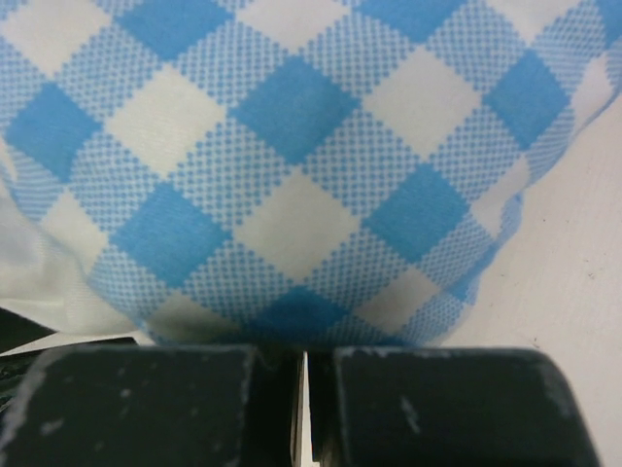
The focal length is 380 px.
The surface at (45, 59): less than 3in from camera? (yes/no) Yes.
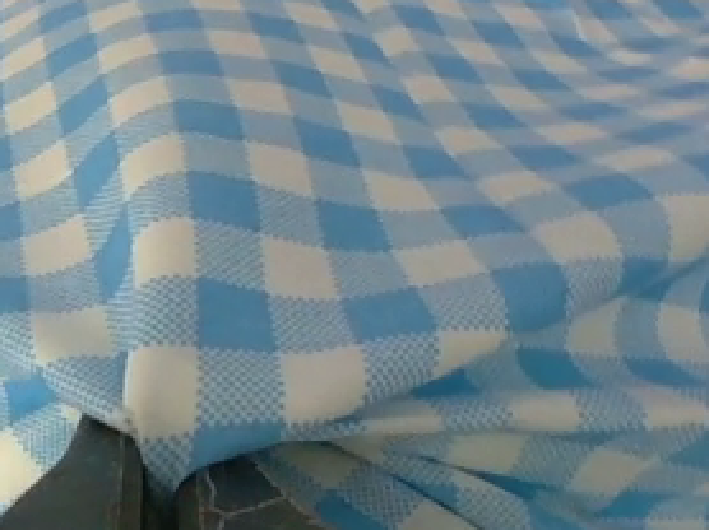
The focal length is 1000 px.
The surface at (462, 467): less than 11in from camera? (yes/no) Yes.
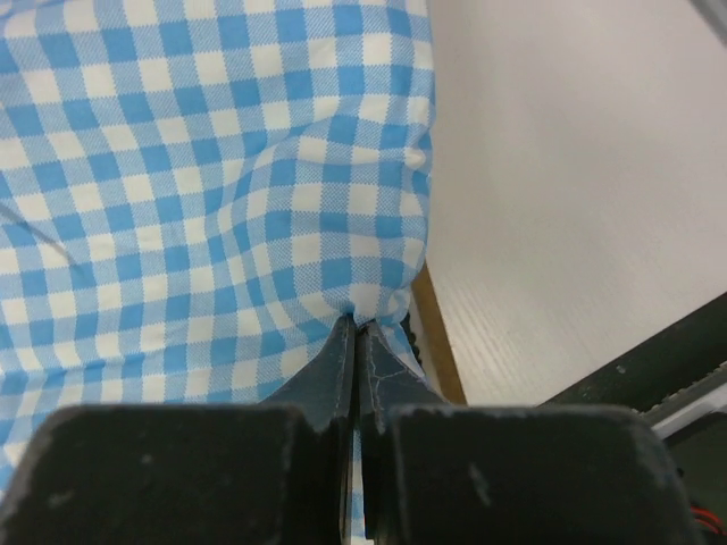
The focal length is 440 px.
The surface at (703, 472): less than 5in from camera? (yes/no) No.
